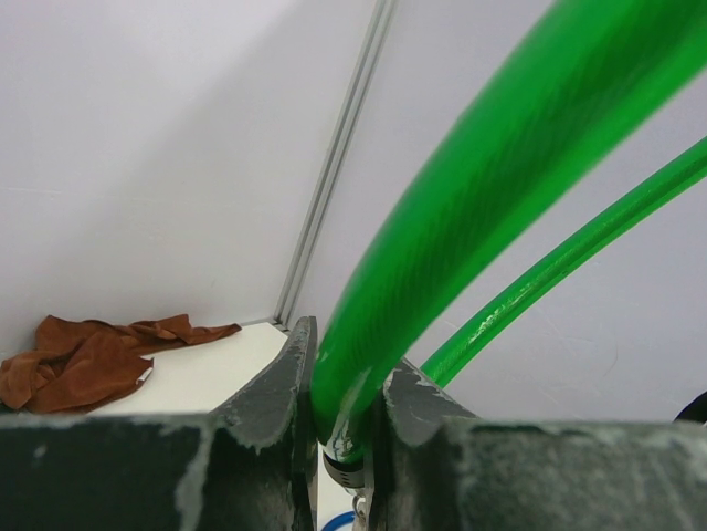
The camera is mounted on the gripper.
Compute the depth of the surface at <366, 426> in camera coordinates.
9.8 cm.

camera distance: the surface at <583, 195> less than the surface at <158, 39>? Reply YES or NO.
NO.

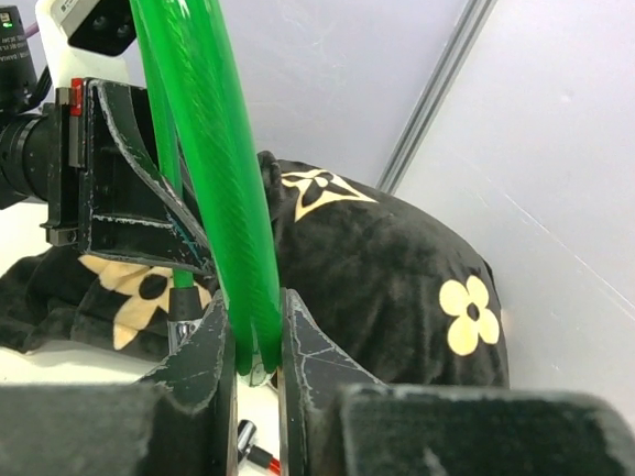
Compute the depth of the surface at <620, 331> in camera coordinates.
63.0 cm.

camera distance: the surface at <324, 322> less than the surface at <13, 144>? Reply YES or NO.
NO.

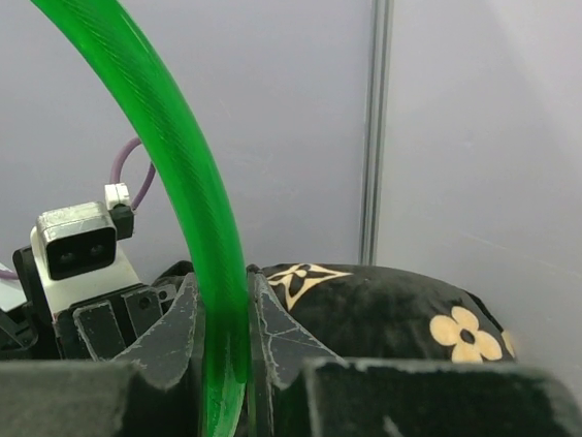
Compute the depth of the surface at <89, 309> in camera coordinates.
24.6 cm.

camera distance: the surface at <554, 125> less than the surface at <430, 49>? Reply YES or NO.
YES.

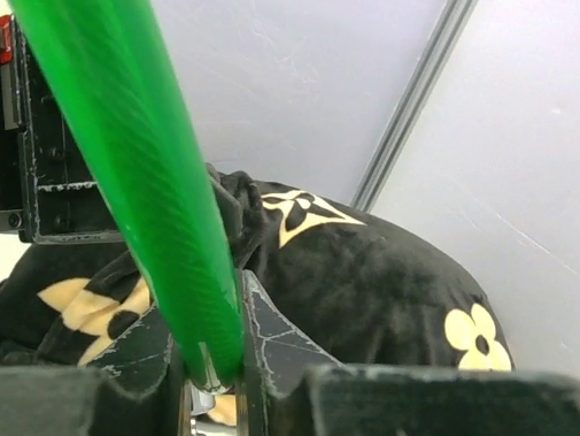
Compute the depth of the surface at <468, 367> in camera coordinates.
57.4 cm.

